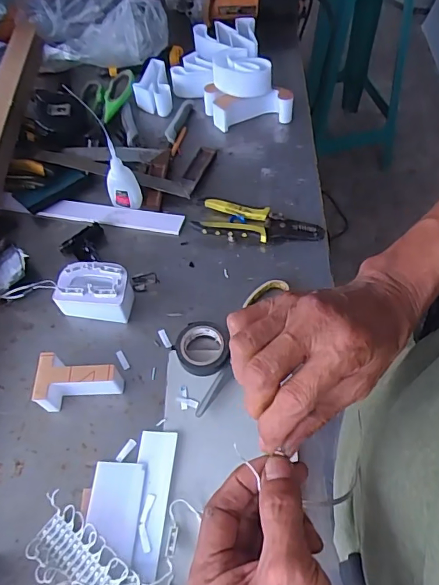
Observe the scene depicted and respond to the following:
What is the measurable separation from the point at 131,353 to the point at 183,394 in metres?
0.084

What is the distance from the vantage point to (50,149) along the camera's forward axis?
702 mm

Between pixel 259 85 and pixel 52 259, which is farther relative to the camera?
pixel 259 85

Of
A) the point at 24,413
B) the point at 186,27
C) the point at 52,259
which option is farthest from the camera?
the point at 186,27

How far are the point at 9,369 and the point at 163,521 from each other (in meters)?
0.251

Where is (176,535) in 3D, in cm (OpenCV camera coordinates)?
(-4.0, 22.6, 42.9)

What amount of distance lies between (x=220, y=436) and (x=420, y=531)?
0.255 m

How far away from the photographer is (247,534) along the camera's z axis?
11.02 inches

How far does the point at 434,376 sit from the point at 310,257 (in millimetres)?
320

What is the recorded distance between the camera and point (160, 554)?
0.422m

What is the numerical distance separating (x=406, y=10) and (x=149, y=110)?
1789mm

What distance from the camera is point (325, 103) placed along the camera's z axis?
1.807 m

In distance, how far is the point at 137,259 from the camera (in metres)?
0.604

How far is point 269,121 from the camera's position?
74.7 cm

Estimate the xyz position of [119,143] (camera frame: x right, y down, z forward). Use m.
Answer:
(-0.155, -0.230, 0.707)

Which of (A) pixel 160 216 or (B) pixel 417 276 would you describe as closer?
(B) pixel 417 276

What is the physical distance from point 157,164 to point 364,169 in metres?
1.203

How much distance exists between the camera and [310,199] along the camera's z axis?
64.5cm

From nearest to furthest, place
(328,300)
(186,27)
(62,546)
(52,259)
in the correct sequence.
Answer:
(328,300) < (62,546) < (52,259) < (186,27)

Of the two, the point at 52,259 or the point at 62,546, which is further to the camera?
the point at 52,259

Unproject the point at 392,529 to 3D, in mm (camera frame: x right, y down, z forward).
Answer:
(101, 139, 269)

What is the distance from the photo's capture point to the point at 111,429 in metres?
0.494

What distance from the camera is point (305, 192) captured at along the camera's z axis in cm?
65.4
